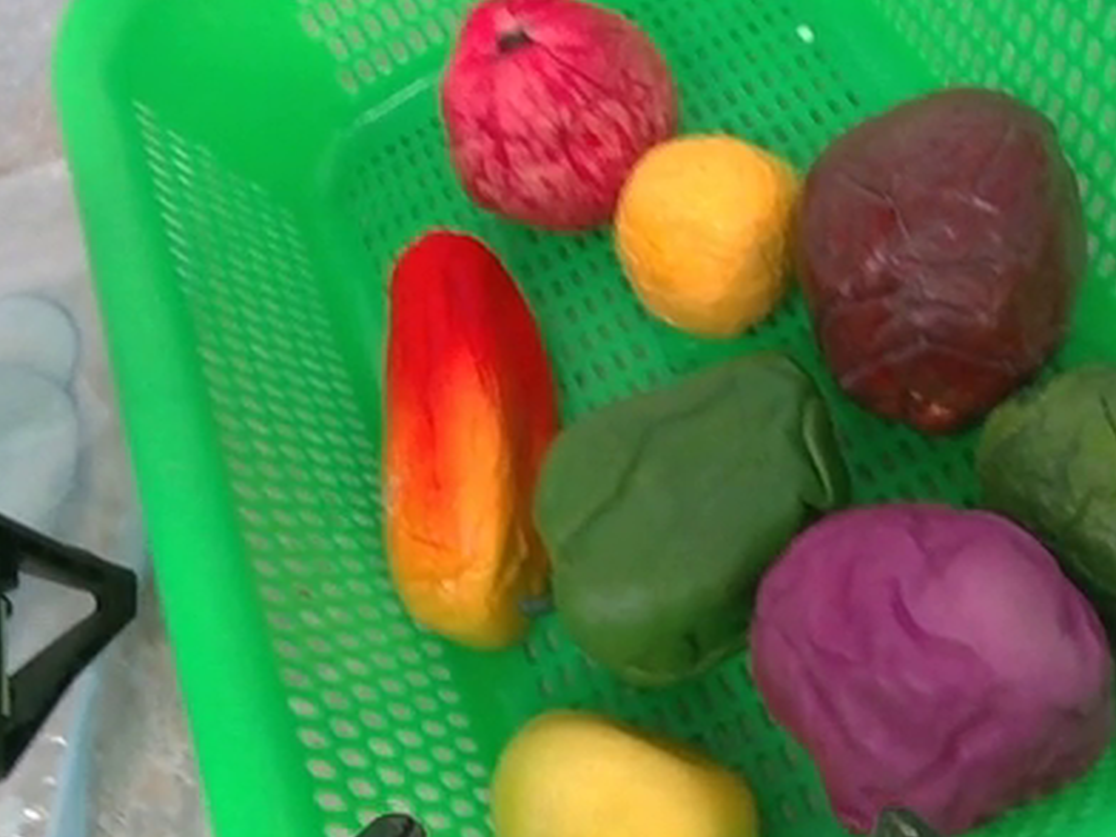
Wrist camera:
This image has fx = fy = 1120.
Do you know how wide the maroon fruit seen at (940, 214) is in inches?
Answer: roughly 2.6 inches
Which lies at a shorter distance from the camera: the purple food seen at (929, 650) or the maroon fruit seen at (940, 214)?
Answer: the purple food
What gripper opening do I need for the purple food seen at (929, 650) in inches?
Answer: roughly 2.6 inches
